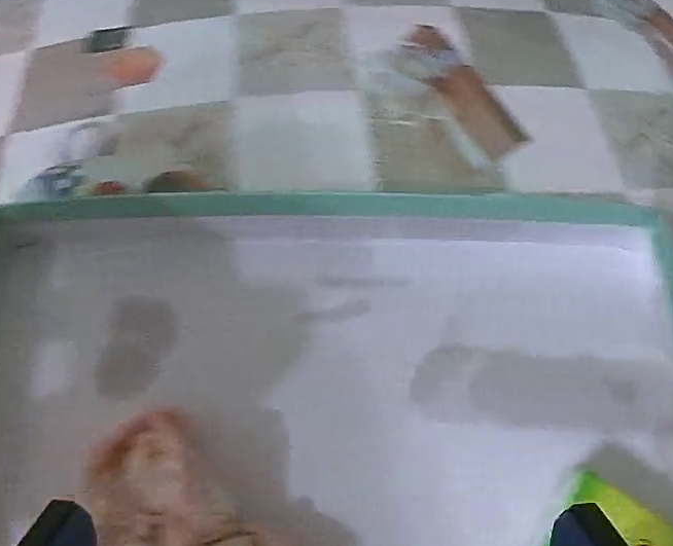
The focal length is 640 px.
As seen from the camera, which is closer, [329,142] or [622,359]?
[622,359]

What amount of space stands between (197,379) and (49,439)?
0.212 ft

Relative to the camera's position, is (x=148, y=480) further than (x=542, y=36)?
No

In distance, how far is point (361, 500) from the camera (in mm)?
220

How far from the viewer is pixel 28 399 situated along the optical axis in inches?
9.13

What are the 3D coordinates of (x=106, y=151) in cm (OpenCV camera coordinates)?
(-11.3, -6.2, 29.6)

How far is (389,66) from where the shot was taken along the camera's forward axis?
1.067 ft

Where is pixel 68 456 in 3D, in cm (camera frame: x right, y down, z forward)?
(-10.4, 7.0, 22.2)

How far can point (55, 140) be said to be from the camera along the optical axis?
299 millimetres

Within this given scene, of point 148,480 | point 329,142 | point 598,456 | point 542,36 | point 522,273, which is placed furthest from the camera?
point 542,36

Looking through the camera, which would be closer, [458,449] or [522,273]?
[458,449]

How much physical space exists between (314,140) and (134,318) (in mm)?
120

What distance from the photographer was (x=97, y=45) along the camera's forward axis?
33.3 cm

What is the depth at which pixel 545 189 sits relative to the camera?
0.291m

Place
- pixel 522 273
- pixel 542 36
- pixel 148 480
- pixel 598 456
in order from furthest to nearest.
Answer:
pixel 542 36, pixel 522 273, pixel 598 456, pixel 148 480

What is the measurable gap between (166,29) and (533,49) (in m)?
0.210

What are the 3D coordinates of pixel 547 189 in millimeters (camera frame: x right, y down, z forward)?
(101, -41, 291)

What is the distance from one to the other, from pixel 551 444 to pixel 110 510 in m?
0.167

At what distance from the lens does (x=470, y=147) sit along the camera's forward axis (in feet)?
0.988

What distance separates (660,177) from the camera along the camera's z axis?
300 mm

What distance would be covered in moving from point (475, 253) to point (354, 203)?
0.192 feet

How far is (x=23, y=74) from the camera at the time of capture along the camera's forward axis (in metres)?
0.323

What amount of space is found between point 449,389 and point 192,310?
107mm
